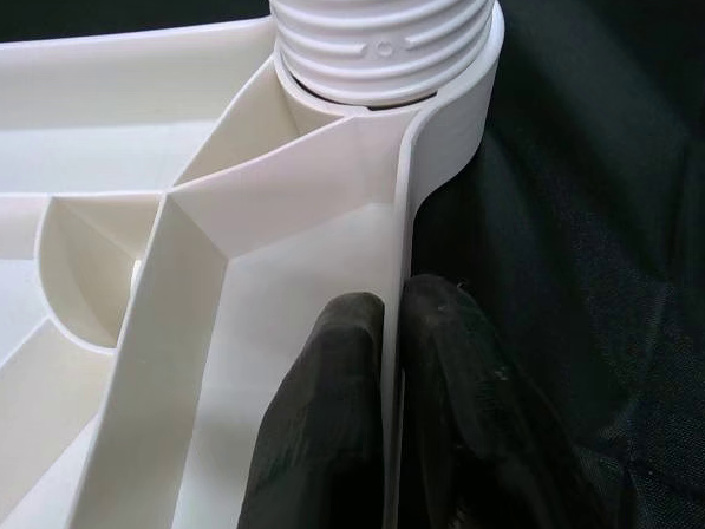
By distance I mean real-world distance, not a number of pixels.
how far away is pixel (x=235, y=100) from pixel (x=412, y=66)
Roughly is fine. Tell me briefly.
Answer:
Somewhere around 56 mm.
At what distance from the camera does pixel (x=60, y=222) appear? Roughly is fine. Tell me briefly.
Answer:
About 134 mm.
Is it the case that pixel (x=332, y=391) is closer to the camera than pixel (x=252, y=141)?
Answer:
Yes.
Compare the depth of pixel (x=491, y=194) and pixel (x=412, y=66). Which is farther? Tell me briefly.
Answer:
That's pixel (x=491, y=194).
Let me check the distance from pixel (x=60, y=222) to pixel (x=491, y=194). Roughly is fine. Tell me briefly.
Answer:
Roughly 123 mm.
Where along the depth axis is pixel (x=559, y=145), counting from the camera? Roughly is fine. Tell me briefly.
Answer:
Close to 141 mm.
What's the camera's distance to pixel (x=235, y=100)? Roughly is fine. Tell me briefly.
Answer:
Roughly 132 mm from the viewpoint.
